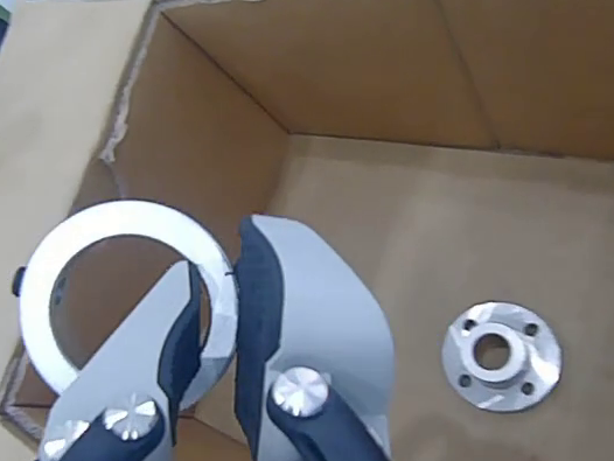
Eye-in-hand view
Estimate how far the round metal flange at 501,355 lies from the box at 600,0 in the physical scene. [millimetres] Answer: 177 mm.
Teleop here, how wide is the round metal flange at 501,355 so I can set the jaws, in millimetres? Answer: 59 mm.
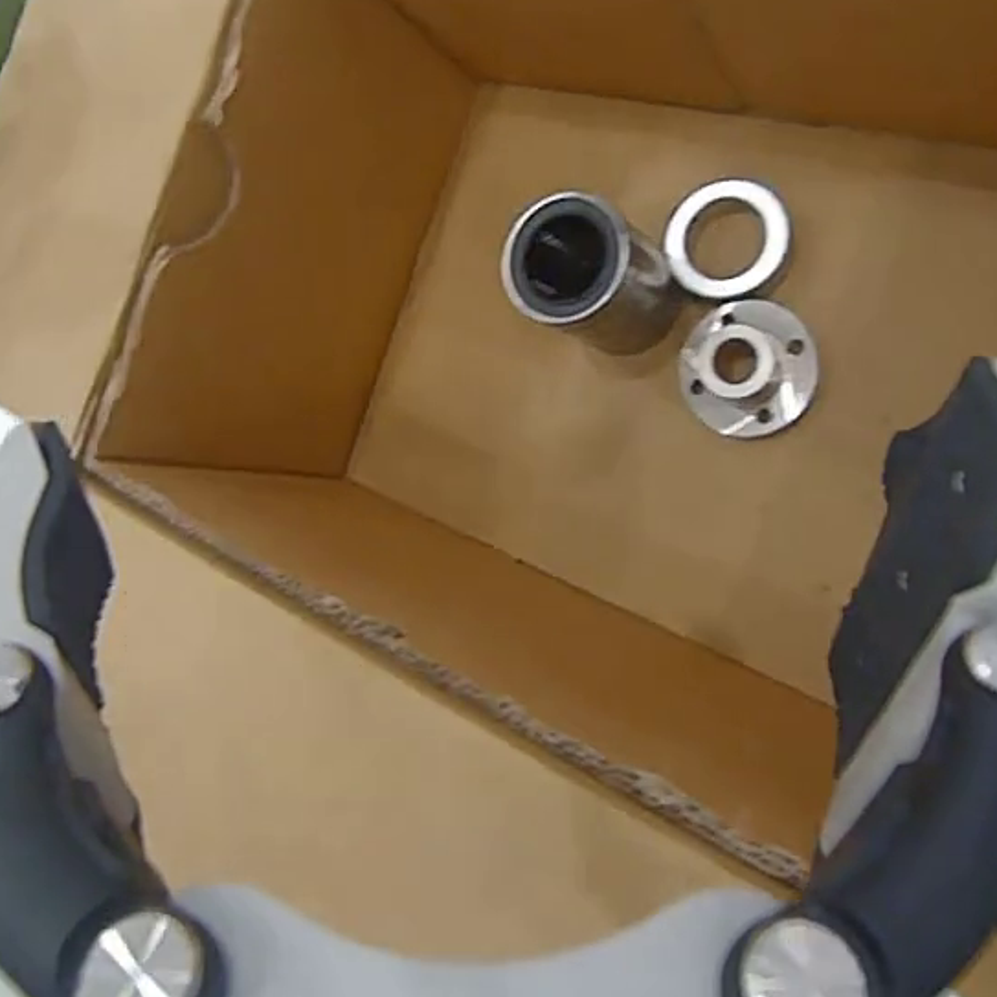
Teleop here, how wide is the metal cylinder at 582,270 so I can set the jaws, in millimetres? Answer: 47 mm.
